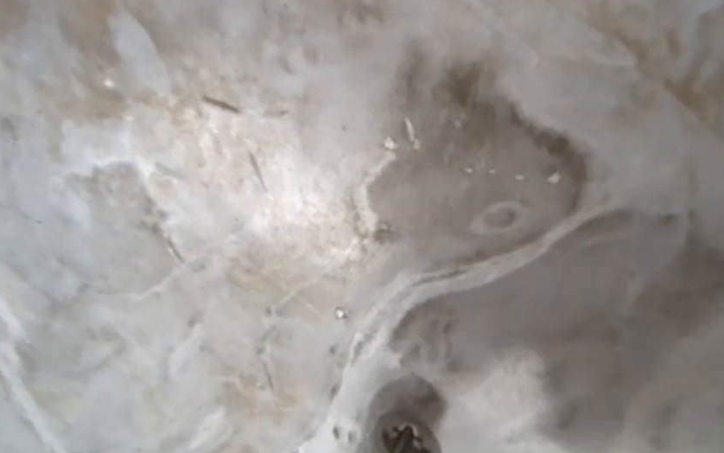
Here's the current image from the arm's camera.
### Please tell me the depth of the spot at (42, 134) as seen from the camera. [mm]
112

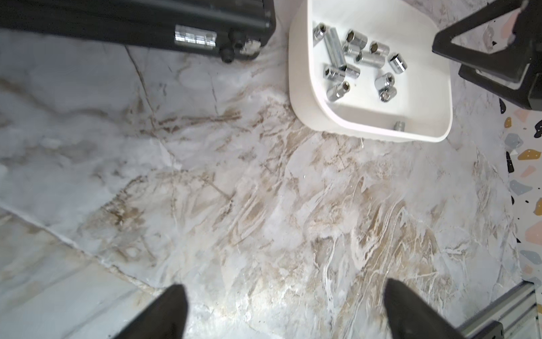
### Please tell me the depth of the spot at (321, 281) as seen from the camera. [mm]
265

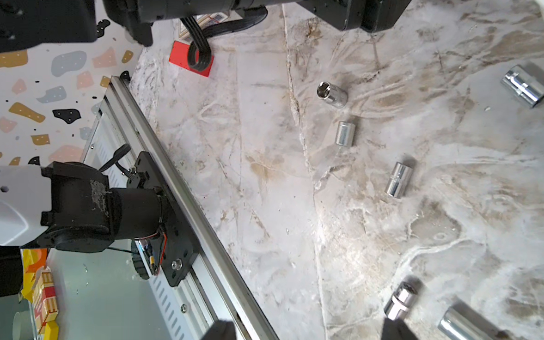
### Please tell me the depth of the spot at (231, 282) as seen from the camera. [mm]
365

